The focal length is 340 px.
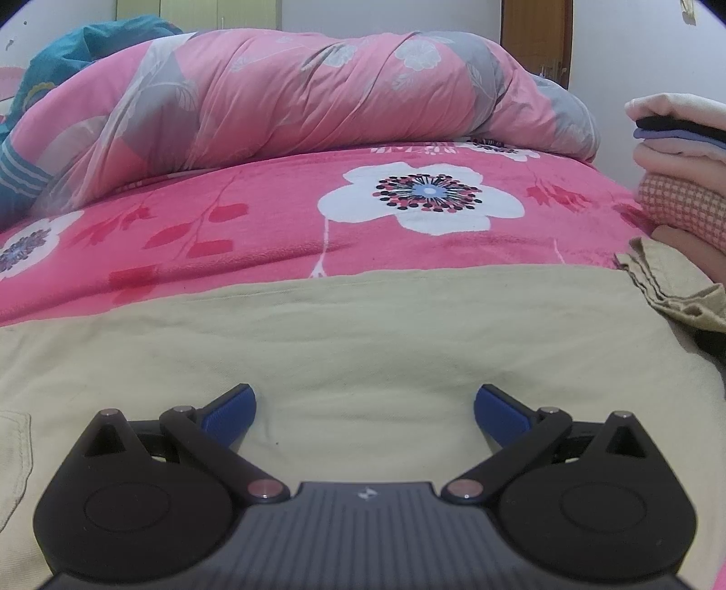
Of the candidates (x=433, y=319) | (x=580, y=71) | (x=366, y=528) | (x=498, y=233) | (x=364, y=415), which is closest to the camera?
(x=366, y=528)

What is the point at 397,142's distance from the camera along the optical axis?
0.577 meters

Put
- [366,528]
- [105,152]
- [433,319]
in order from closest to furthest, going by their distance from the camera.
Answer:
[366,528]
[433,319]
[105,152]

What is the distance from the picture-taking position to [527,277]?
214mm

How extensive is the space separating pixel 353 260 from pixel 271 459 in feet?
0.550

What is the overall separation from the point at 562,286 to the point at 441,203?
0.192 m

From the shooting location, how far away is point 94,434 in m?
0.067

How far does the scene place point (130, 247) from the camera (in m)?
0.289

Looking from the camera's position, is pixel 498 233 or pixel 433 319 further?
pixel 498 233

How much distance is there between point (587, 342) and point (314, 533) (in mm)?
182

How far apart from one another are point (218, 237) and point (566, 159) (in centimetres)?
81.5

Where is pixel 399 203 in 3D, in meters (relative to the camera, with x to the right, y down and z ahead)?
(0.037, -0.116, 0.354)

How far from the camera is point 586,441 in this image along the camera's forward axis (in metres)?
0.077

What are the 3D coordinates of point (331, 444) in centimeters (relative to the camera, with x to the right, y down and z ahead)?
(-1.3, 5.2, 12.6)

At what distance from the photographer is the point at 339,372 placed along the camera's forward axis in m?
0.154

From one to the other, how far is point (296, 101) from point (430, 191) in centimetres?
26.3

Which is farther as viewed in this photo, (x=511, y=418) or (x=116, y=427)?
(x=511, y=418)

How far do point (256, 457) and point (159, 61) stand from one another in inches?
23.07

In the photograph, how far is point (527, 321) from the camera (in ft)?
0.587

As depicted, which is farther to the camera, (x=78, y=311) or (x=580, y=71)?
(x=580, y=71)

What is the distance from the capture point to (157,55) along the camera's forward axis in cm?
35.6

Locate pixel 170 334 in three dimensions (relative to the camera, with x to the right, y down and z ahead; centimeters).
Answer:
(-11.1, 1.4, 17.0)

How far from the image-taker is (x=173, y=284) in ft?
0.771
